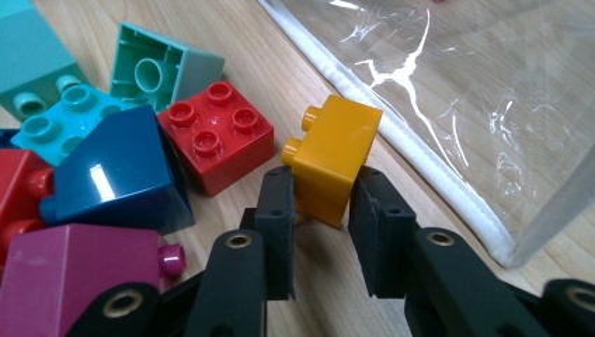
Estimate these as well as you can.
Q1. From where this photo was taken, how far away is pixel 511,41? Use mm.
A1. Roughly 179 mm from the viewpoint.

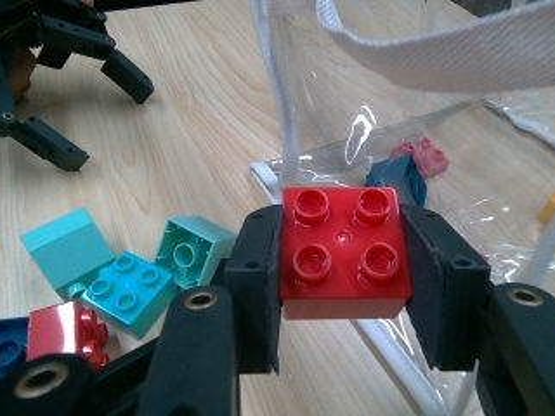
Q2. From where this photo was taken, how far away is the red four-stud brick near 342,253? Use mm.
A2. Roughly 94 mm from the viewpoint.

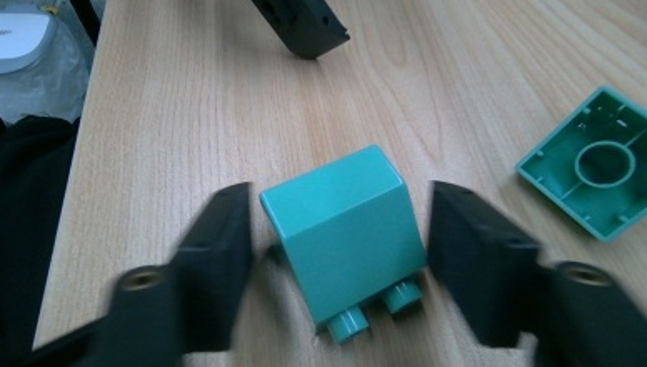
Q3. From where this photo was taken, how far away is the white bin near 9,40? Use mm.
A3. Roughly 722 mm from the viewpoint.

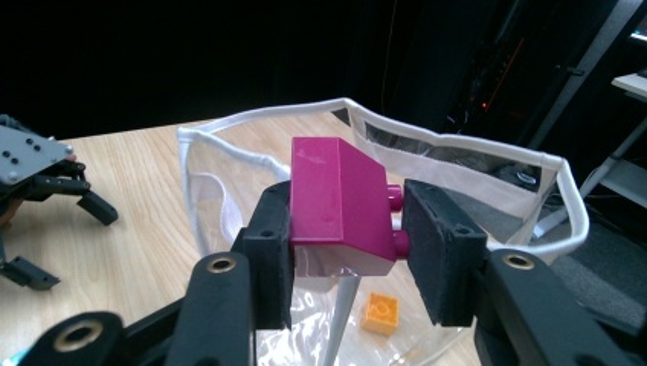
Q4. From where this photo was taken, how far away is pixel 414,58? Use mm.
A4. Roughly 1569 mm from the viewpoint.

